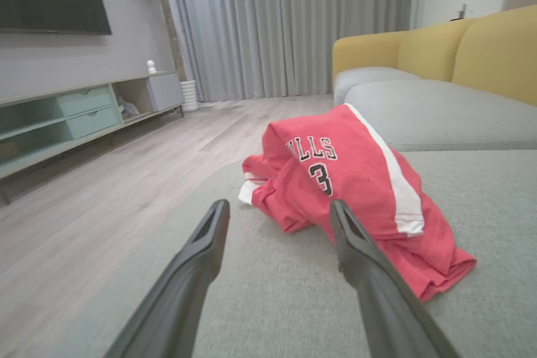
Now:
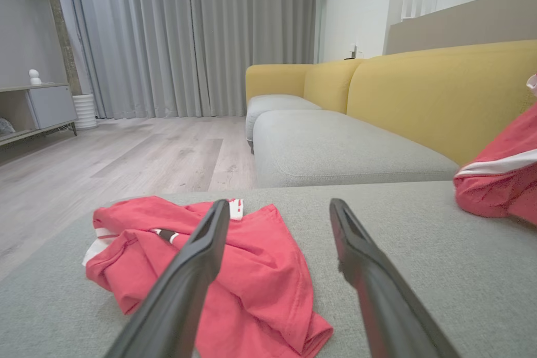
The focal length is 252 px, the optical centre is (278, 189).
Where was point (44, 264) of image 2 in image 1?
[203, 200]
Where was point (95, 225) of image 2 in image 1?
[244, 170]
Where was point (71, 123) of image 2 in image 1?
[179, 106]
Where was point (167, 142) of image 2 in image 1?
[257, 120]
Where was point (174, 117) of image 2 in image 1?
[261, 98]
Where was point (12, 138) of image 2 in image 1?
[138, 119]
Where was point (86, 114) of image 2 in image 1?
[190, 98]
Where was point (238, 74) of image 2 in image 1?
[324, 51]
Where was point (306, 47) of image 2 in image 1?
[401, 12]
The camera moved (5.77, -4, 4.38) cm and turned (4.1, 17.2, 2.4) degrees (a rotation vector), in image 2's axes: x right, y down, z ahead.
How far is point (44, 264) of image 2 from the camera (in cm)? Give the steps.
In image 1: (203, 200)
Lens distortion: too large to triangulate
Estimated depth ≈ 29.0 cm
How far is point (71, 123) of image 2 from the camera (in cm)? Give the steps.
In image 1: (179, 106)
Lens distortion: too large to triangulate
Estimated depth ≈ 240.7 cm
